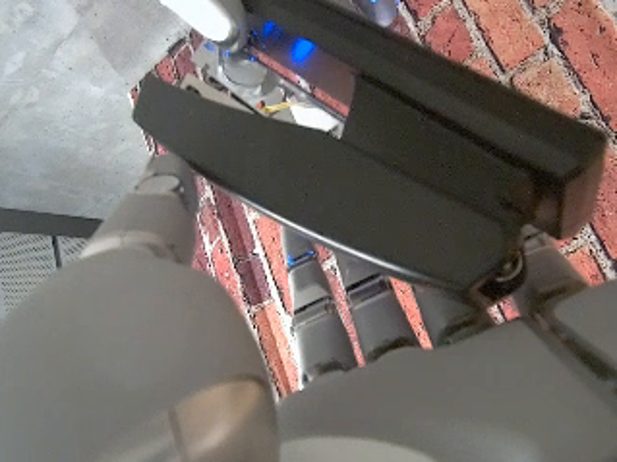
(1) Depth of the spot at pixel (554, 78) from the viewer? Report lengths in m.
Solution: 0.569 metres
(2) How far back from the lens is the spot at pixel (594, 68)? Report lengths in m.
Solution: 0.544 metres
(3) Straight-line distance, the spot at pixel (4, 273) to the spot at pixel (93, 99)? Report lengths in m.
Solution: 0.571 metres
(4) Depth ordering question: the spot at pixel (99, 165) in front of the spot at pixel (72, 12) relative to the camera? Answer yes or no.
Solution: no
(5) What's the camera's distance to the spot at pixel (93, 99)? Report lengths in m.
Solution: 1.110 metres
